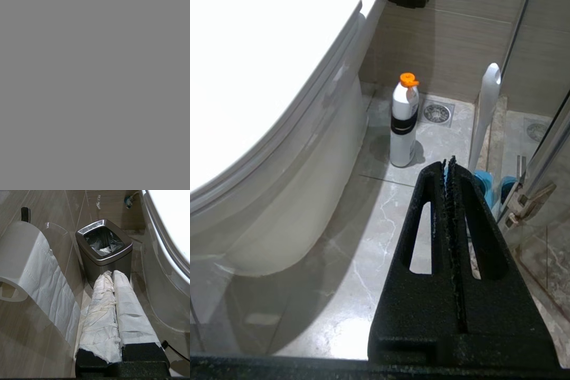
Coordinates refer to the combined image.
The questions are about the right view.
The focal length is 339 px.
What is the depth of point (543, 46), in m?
0.748
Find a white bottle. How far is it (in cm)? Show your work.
Pixel: (404, 127)
Edges: (390, 118), (417, 120)
Span in pixels = √((417 − 390)² + (120 − 118)²) = 27 px
True span ≈ 5.7 cm
Depth = focal length × true span ÷ span in pixels = 339 × 5.7 ÷ 27 = 71.6 cm
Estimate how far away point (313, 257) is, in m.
0.660
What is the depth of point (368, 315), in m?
0.605
